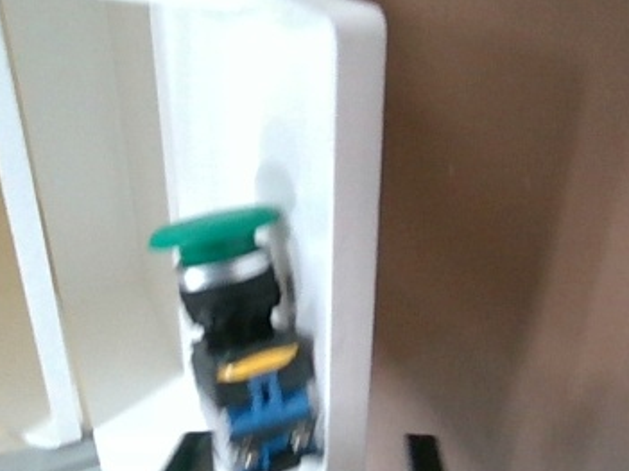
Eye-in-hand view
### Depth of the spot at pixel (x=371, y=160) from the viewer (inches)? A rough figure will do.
The spot at pixel (x=371, y=160) sits about 6 inches away.

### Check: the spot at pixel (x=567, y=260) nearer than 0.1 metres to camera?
No.

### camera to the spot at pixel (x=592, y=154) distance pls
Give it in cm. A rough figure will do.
That's 20 centimetres.

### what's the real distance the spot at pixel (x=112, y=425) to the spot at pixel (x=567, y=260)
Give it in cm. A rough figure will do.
About 27 centimetres.

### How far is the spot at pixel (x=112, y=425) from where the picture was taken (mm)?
Around 384 millimetres.

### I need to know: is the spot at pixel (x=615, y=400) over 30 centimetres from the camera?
No.

